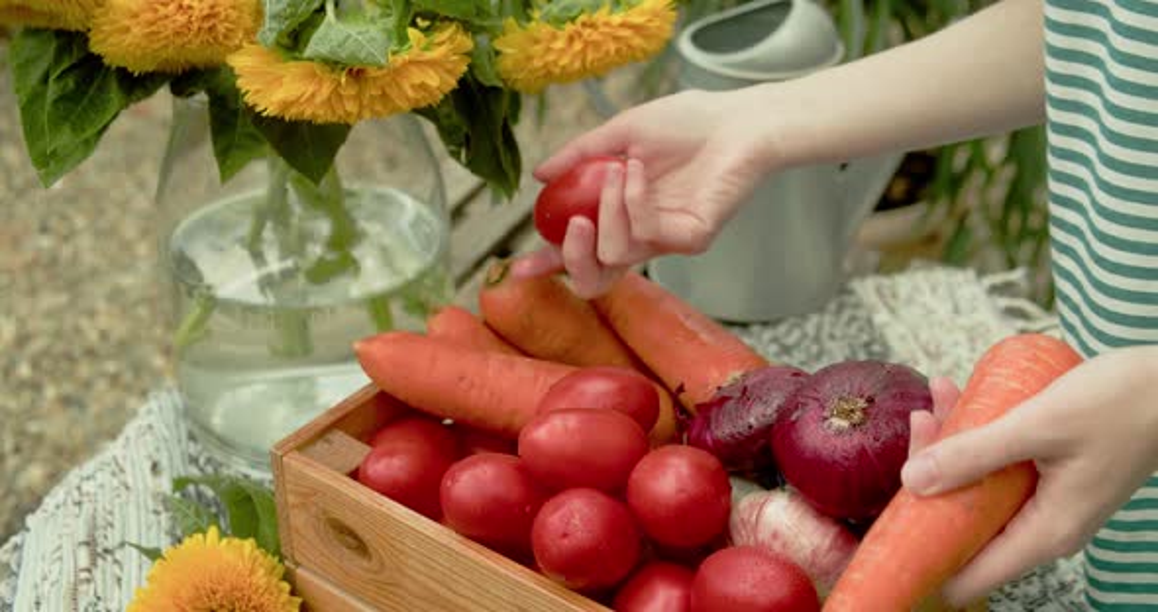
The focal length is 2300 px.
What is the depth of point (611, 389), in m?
1.24
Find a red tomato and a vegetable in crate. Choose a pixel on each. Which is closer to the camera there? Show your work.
Red tomato: at (581, 448), depth ≈ 118.0 cm
Vegetable in crate: at (560, 330), depth ≈ 136.2 cm
Comparison: 118.0 < 136.2
Closer to the camera: red tomato
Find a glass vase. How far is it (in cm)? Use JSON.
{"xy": [291, 275], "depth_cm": 141.5}
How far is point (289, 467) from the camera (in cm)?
126.2
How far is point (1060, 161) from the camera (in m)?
1.28
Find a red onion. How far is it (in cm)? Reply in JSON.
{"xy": [848, 436], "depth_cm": 114.2}
